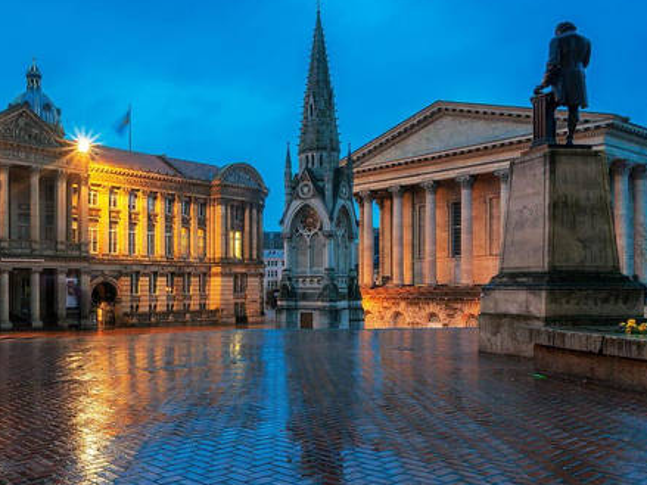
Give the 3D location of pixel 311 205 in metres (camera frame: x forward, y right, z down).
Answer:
(42.27, -0.92, -2.41)

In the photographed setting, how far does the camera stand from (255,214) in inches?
2663

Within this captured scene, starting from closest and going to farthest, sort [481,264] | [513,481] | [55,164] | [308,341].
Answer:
1. [513,481]
2. [308,341]
3. [55,164]
4. [481,264]

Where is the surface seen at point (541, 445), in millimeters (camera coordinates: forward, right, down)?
(8252, 2492, 2382)

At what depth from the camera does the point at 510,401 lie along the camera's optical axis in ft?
36.1

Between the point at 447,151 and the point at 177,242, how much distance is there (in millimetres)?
25927

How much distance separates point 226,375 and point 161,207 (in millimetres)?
47224

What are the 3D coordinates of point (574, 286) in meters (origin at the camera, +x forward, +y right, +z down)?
(15.66, 5.46, 0.96)

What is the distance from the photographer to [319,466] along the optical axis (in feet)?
23.6

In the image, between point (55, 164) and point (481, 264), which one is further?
point (481, 264)

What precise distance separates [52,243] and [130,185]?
41.1ft

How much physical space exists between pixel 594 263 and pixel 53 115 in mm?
68914

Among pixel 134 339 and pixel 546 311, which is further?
pixel 134 339

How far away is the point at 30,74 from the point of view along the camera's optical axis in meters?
66.4

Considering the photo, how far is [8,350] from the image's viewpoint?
2185cm

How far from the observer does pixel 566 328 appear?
50.1 feet

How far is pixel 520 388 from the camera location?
12.4 m

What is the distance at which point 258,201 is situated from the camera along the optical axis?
68.1m

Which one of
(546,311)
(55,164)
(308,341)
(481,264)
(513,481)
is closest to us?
(513,481)

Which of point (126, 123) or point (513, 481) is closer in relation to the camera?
point (513, 481)

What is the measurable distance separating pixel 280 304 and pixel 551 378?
101 ft

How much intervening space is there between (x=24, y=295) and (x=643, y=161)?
1889 inches

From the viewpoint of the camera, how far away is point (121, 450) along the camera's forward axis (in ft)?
25.0
